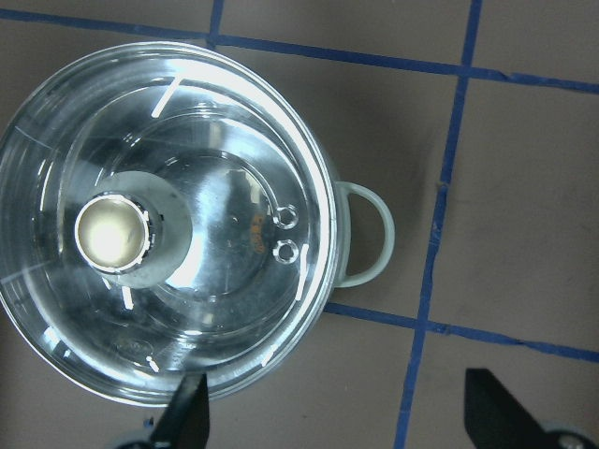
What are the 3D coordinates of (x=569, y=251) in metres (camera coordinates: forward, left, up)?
(0.393, -0.243, -0.024)

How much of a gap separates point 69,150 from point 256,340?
19.6 centimetres

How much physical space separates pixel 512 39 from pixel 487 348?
28.4cm

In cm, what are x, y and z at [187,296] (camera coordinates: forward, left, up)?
(36.5, 9.5, -6.1)

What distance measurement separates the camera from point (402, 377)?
1.352ft

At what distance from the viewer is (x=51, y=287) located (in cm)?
31.7

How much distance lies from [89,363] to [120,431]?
0.183m

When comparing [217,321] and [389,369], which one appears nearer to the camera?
[217,321]

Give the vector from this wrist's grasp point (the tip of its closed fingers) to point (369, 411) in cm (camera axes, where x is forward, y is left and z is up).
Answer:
(25.6, -5.3, -12.1)

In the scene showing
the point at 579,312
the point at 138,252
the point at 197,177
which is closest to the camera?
the point at 138,252

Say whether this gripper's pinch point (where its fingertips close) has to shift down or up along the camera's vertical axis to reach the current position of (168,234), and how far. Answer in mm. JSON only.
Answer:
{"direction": "up", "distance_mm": 52}

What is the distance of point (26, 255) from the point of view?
310 mm

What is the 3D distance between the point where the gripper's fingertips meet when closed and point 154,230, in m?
0.132

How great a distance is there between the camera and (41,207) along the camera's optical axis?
0.317 m

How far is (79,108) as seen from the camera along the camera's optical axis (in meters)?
0.307

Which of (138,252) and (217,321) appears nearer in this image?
(138,252)

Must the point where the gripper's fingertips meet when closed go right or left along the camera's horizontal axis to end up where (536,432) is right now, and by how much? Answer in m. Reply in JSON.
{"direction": "right", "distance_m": 0.048}

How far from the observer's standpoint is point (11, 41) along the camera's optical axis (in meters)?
0.444

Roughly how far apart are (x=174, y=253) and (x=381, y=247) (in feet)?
0.705

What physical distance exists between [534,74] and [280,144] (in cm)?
25.2

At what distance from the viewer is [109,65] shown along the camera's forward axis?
29.4 cm

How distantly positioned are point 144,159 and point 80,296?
120mm

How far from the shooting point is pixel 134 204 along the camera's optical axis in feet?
0.769

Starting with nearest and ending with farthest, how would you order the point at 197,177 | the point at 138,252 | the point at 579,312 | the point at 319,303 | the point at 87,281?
the point at 138,252, the point at 319,303, the point at 87,281, the point at 197,177, the point at 579,312

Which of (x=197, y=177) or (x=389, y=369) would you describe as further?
(x=389, y=369)

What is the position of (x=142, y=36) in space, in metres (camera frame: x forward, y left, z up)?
(0.430, 0.157, 0.187)

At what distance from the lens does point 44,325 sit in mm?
306
